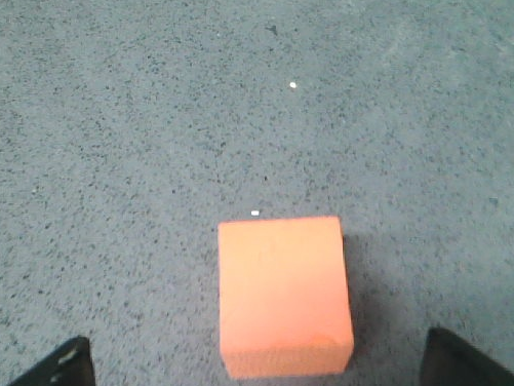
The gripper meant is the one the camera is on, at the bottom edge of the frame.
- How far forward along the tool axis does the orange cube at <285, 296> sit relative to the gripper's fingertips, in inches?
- 4.2 in
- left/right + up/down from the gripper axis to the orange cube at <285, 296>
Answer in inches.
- right: 0.4 in, down: 1.4 in
